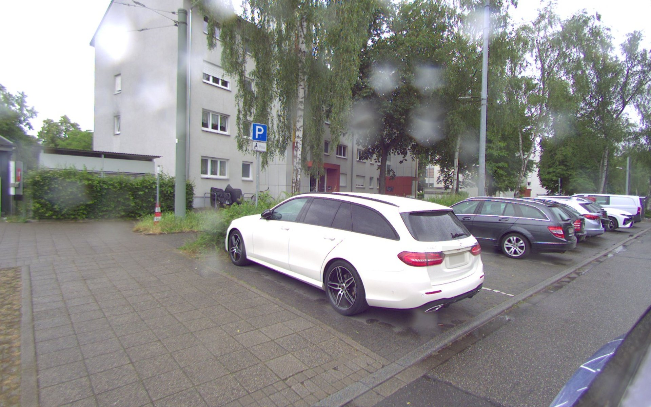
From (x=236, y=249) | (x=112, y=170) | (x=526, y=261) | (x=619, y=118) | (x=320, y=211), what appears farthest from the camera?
(x=619, y=118)

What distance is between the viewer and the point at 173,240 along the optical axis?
27.1ft

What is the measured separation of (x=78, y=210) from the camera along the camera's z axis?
1130 centimetres

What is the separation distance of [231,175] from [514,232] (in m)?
16.6

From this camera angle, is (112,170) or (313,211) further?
(112,170)

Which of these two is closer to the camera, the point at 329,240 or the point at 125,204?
the point at 329,240

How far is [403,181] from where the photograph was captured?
3889 cm

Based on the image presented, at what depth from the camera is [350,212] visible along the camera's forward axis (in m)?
4.47

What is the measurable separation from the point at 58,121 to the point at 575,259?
272ft

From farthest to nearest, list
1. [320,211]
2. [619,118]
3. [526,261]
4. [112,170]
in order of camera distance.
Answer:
[619,118], [112,170], [526,261], [320,211]

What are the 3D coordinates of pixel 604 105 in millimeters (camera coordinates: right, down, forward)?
(24175, -7752, 28720)

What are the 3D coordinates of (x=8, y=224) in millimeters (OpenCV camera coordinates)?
(-9176, 685, 9884)

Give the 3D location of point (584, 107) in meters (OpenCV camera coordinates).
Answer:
(22.81, -7.65, 29.15)

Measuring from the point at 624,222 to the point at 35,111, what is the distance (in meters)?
77.9

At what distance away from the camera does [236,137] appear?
12.1 meters

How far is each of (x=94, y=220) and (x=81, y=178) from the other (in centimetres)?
142

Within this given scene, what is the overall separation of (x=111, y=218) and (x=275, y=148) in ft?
21.3

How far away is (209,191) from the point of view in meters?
19.8

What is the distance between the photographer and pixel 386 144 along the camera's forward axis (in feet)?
82.3

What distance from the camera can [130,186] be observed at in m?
12.3

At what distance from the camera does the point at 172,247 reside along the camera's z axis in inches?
295

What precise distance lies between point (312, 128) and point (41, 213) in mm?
9252
